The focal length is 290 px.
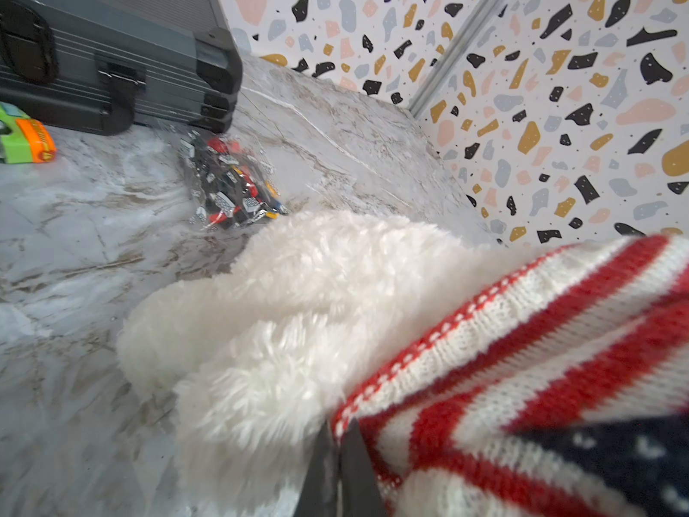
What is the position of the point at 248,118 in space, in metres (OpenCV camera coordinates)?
(-0.139, -0.187, 0.423)

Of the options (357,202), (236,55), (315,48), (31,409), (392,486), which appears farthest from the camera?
(315,48)

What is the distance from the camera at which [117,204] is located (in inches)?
10.15

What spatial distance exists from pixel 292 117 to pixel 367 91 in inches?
13.64

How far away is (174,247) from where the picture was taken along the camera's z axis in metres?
0.264

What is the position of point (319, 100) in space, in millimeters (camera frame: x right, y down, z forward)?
(-50, -282, 569)

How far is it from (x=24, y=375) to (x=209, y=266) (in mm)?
136

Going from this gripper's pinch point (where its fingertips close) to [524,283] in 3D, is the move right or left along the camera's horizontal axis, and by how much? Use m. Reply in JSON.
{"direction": "right", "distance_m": 0.062}

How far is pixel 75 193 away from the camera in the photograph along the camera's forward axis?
24.4cm

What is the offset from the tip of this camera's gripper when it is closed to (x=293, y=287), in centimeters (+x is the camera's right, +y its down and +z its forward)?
(-1.9, -4.3, 2.9)

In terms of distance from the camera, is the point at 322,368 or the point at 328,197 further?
the point at 328,197

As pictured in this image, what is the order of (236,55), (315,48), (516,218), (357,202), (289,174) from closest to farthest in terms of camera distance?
(236,55) → (289,174) → (357,202) → (315,48) → (516,218)

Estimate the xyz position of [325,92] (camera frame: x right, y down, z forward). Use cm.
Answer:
(-4.0, -31.1, 59.9)

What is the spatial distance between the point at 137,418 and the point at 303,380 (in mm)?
174

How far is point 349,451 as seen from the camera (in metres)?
0.075

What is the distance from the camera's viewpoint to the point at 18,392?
167 millimetres

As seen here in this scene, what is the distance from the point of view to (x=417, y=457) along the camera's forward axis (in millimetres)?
80

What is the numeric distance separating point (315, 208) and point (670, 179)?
639 mm

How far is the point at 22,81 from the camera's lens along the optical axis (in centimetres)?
23.7

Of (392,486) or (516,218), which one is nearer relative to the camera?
(392,486)

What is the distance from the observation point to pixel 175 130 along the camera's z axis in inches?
12.14

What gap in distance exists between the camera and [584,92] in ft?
2.009

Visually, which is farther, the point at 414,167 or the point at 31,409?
the point at 414,167

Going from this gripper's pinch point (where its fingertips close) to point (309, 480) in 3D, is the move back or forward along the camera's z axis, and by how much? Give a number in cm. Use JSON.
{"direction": "back", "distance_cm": 2.6}

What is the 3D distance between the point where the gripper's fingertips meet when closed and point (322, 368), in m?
0.022

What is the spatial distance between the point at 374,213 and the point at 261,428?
404mm

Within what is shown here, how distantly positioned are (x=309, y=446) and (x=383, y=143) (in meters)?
0.606
